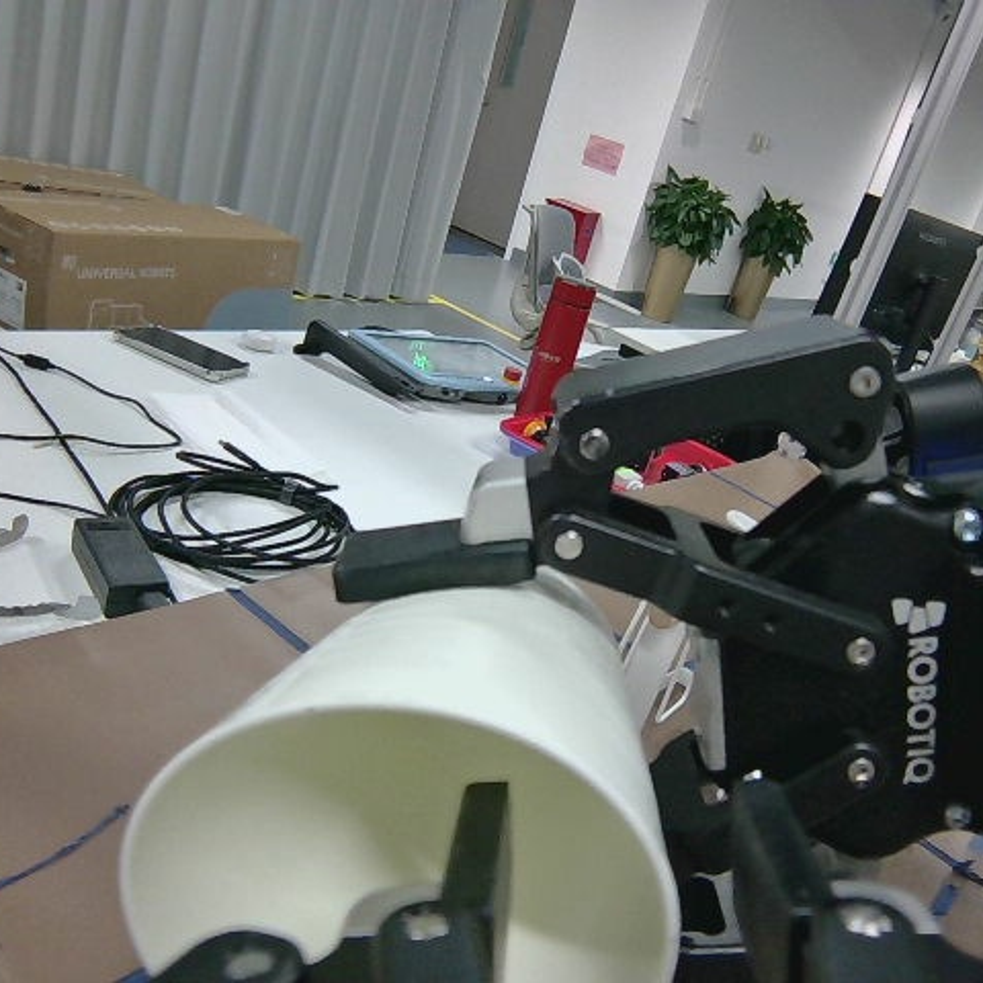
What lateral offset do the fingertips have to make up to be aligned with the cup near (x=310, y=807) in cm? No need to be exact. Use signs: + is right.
-6
